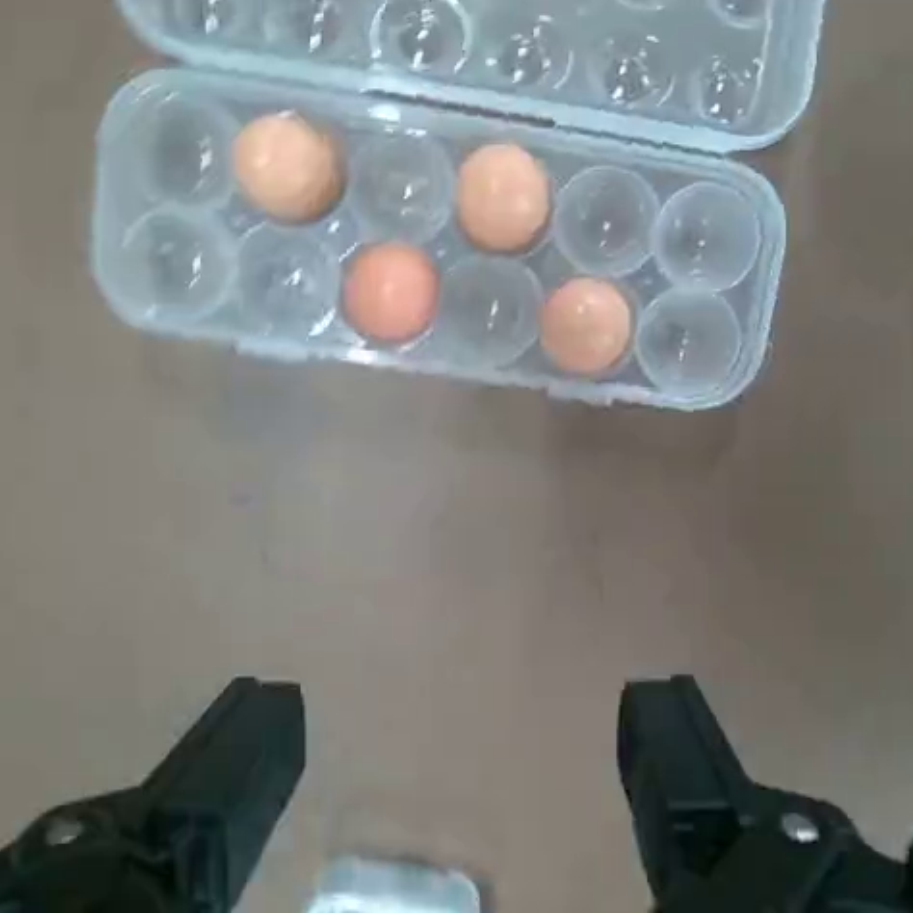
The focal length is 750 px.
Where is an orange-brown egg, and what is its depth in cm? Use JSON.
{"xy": [390, 291], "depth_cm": 31.9}
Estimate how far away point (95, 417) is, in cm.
37.3
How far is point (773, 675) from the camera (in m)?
0.415
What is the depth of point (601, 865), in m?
0.436
